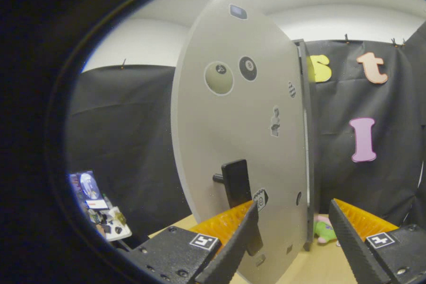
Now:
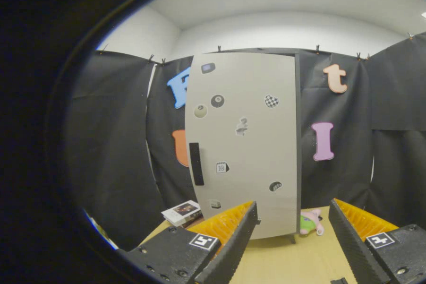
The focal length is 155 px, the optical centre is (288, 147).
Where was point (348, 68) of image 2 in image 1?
[385, 56]
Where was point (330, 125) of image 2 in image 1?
[371, 121]
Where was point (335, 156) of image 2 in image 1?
[377, 157]
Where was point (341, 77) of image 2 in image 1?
[379, 65]
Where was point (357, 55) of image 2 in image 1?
[392, 41]
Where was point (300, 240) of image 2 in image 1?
[316, 249]
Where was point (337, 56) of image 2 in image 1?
[370, 44]
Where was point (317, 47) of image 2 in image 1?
[345, 37]
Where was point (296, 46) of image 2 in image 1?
[324, 38]
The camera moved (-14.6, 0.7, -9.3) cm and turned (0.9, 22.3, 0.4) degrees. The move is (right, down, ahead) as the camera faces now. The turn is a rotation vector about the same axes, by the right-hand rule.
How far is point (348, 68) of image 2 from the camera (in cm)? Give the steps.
Same point in image 1: (385, 56)
Lens distortion: too large to triangulate
Estimated depth ~ 106.9 cm
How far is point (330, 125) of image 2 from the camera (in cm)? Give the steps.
Same point in image 1: (371, 121)
Lens distortion: too large to triangulate
Estimated depth ~ 110.1 cm
